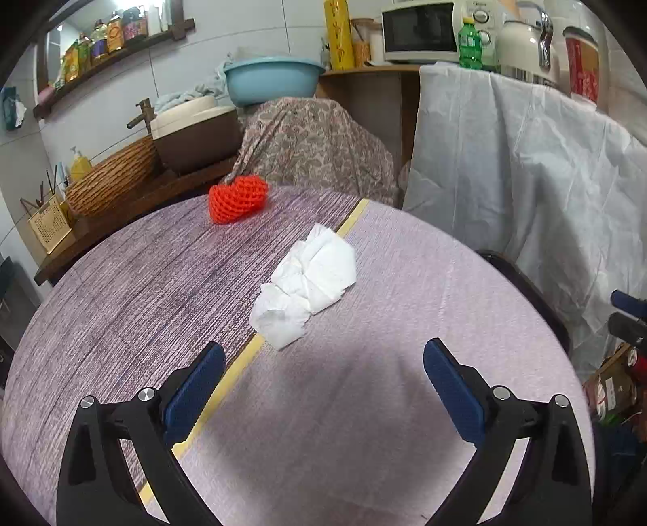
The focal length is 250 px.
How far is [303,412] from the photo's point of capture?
140 mm

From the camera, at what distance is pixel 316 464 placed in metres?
0.11

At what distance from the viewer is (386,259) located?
0.23 meters

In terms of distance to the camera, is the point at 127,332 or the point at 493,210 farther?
the point at 493,210

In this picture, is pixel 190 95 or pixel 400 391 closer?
pixel 400 391

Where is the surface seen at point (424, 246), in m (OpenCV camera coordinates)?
(0.103, -0.026, 0.238)

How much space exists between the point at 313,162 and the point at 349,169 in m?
0.13

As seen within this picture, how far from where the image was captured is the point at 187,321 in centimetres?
19.8

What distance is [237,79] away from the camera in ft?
1.81

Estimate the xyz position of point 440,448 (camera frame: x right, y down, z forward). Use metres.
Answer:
(0.070, 0.106, 0.110)

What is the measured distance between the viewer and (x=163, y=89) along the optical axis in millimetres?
630

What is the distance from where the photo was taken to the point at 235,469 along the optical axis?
111 mm

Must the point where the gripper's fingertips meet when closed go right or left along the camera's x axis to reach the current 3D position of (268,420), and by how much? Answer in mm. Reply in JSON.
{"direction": "left", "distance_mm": 35}

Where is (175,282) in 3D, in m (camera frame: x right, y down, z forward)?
(-0.162, 0.011, 0.238)

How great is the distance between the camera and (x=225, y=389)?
153mm

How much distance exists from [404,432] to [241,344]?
133 mm

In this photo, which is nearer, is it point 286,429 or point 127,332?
point 286,429

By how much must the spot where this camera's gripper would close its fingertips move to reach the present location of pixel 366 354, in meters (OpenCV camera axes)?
(0.030, 0.022, 0.035)

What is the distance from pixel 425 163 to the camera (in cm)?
58.5

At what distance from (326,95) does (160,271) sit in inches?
43.90

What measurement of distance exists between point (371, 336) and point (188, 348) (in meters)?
0.15

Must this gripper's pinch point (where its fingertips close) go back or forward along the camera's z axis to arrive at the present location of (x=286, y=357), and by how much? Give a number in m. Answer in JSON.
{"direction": "forward", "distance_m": 0.039}

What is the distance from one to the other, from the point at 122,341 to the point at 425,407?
0.27 meters

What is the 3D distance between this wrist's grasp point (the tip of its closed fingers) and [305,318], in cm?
5.8

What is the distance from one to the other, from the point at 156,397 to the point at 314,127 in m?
0.72

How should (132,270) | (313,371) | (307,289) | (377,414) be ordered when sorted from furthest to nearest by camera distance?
(132,270) > (307,289) > (313,371) > (377,414)

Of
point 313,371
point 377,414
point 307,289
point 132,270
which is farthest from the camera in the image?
point 132,270
